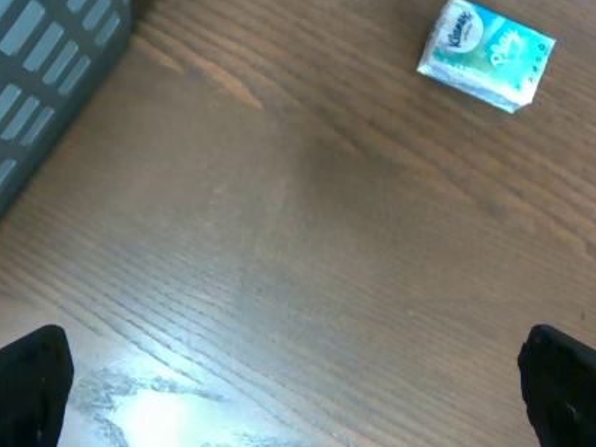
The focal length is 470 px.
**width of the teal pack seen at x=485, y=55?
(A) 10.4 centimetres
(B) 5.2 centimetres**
(B)

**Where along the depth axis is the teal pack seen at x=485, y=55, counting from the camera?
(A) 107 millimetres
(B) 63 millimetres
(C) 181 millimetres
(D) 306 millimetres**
(D)

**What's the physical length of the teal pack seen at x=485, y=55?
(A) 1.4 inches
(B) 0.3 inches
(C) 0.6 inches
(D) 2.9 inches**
(D)

